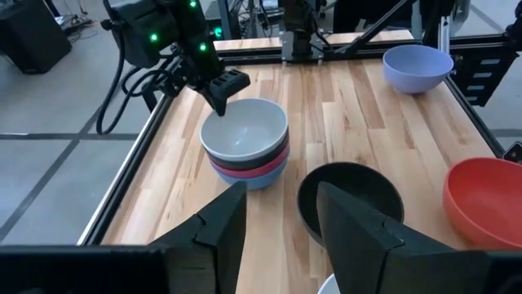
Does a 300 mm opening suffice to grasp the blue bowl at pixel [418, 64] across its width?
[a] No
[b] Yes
[b] Yes
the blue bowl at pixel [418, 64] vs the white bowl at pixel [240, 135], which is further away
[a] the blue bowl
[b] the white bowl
[a] the blue bowl
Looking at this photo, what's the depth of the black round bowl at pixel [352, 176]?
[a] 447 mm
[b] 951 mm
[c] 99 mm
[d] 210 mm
[a] 447 mm
